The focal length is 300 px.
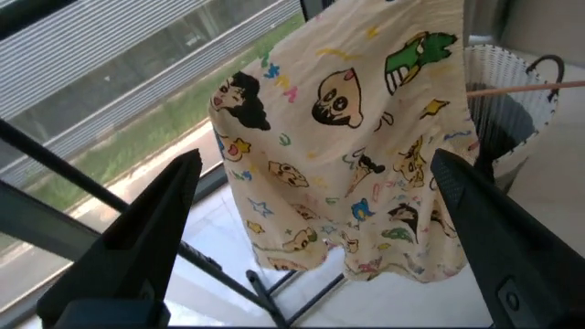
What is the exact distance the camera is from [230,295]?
1.16m

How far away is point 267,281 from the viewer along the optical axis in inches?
45.43
